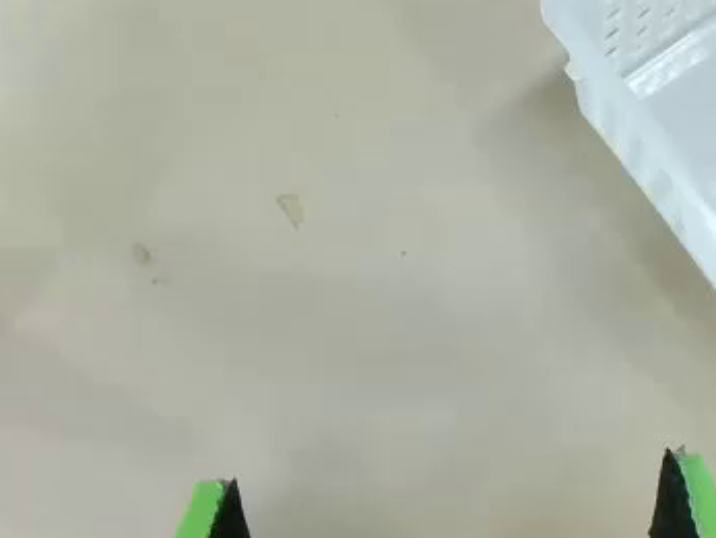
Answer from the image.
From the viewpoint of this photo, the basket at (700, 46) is 24 cm away.
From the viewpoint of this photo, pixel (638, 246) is 23 cm away.
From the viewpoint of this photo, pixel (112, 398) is 27 cm away.
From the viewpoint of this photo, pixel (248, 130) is 27 cm away.
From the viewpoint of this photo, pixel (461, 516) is 24 cm away.
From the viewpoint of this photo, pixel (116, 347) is 27 cm away.
